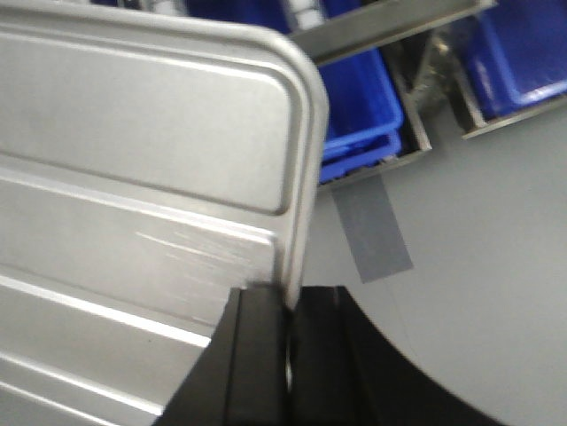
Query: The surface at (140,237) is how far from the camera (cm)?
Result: 13.8 cm
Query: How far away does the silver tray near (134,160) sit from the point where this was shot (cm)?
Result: 12.6 cm
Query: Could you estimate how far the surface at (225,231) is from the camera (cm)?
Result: 12.7 cm
